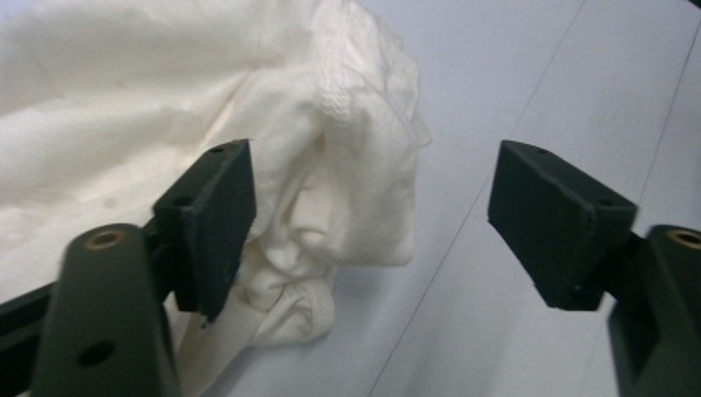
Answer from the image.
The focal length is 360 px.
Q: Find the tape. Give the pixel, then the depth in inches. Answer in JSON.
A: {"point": null, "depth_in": null}
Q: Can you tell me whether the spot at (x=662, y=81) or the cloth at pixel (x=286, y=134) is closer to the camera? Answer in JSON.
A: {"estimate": "cloth at pixel (x=286, y=134)"}
